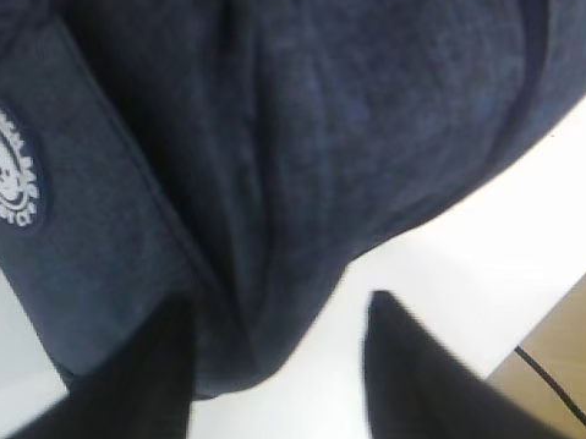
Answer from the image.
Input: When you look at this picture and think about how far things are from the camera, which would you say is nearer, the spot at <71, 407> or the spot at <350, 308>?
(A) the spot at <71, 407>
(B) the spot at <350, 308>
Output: (A) the spot at <71, 407>
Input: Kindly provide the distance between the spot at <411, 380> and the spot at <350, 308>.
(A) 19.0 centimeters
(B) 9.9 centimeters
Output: (A) 19.0 centimeters
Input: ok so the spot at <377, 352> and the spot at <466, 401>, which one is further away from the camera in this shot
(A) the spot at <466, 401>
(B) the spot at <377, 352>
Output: (B) the spot at <377, 352>
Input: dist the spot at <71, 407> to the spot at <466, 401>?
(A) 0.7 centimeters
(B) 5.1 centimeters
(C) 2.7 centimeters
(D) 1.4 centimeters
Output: (B) 5.1 centimeters
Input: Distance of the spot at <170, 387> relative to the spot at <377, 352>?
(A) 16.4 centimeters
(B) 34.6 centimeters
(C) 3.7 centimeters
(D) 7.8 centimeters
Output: (C) 3.7 centimeters
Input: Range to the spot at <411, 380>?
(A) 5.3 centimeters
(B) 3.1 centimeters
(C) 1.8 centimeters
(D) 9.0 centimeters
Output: (D) 9.0 centimeters
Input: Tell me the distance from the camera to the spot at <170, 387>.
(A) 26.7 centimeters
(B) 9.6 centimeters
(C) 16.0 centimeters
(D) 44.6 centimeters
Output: (B) 9.6 centimeters
